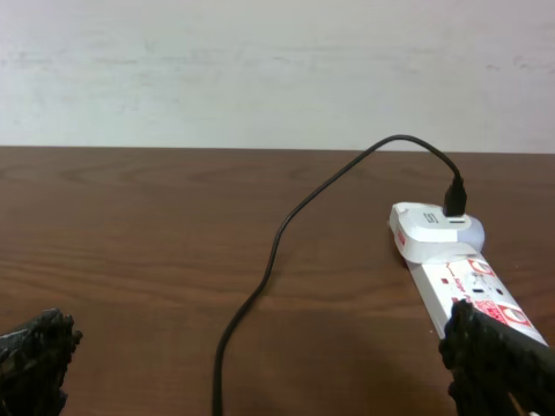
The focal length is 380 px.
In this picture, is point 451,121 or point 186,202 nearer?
point 186,202

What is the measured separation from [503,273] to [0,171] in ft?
2.200

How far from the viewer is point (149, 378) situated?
0.858ft

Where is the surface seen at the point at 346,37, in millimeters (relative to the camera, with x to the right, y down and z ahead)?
(96, -241, 534)

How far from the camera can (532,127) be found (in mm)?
603

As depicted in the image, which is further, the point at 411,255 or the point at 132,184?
the point at 132,184

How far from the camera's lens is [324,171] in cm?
54.2

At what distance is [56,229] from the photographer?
41.6cm

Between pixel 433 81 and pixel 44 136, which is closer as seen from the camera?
pixel 433 81

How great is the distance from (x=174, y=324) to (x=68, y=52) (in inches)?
18.38

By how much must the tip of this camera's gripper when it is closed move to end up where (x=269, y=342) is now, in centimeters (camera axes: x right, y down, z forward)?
(0.1, 7.0, 19.7)

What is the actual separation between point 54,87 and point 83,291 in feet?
1.304

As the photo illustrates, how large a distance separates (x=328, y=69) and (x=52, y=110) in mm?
447

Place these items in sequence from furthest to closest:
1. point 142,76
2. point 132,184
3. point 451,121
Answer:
point 451,121, point 142,76, point 132,184

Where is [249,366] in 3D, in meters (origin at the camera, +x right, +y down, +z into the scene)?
(-0.021, 0.116, 0.273)

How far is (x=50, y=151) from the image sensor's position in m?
0.604

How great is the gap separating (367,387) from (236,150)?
0.430 m

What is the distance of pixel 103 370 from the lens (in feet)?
0.871

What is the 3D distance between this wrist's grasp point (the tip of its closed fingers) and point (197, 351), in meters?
0.210

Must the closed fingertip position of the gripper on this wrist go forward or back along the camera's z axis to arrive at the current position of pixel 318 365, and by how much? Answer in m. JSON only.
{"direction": "forward", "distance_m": 0.181}

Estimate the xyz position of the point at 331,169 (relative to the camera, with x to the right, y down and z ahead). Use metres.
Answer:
(0.076, -0.056, 0.550)

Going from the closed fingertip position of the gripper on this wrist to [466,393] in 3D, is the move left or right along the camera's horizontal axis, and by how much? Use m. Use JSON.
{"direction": "right", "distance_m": 0.052}

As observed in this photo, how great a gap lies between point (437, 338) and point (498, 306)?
5.2 centimetres

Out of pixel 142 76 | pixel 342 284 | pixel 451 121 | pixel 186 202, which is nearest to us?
pixel 342 284

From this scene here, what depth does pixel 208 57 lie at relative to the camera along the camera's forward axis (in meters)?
0.546

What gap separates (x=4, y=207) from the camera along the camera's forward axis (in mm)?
457

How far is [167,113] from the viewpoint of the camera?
1.941ft
